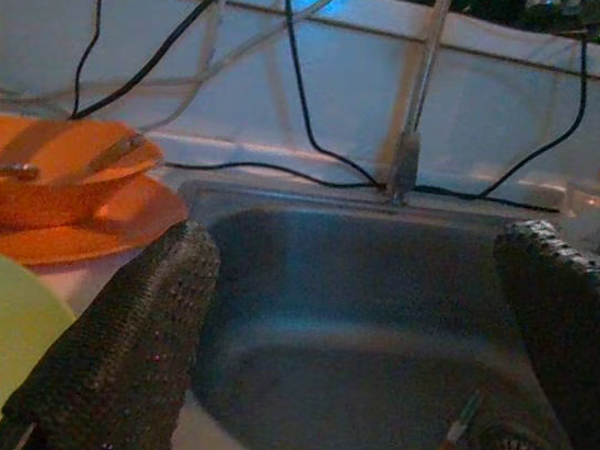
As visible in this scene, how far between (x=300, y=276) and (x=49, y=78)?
358 mm

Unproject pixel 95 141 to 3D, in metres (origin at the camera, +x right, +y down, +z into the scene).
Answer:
(-0.197, -0.081, 0.436)

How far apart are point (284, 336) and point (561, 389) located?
1.543 ft

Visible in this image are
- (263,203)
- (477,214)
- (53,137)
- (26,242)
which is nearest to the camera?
(26,242)

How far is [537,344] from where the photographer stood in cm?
8.4

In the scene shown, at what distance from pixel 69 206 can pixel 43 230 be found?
0.096 ft

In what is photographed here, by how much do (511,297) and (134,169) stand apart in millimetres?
307

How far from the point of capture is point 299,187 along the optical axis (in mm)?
558

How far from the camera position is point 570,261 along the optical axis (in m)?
0.08

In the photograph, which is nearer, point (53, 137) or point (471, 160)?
point (53, 137)

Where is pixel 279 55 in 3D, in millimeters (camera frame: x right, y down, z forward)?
(-23, -197, 510)

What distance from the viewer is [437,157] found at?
0.60m

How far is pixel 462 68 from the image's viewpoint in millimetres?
546

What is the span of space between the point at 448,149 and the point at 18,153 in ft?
1.63

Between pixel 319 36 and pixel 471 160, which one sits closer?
pixel 319 36

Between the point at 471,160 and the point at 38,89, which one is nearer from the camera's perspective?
the point at 38,89

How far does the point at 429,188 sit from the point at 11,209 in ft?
1.58

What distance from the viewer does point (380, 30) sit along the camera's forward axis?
0.51 metres

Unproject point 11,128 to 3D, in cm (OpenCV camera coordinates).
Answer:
(-26.3, -8.8, 41.4)

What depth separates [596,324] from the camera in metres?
0.07

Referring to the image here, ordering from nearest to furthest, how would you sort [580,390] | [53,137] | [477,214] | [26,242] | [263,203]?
[580,390] → [26,242] → [53,137] → [263,203] → [477,214]

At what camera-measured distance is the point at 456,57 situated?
538mm

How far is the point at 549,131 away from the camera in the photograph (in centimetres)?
59.8
